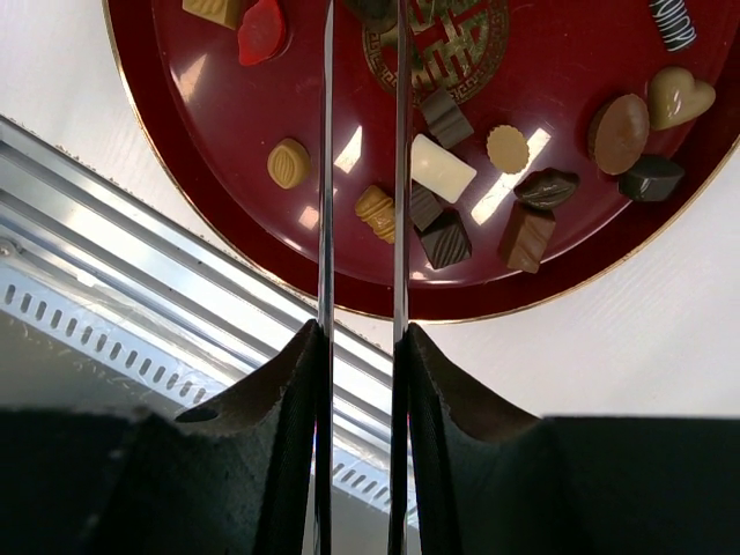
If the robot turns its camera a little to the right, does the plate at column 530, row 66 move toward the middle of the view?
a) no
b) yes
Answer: b)
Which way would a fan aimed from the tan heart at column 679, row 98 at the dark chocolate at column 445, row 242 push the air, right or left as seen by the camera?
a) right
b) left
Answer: b)
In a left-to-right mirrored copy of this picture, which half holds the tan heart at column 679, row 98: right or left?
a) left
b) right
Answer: a)
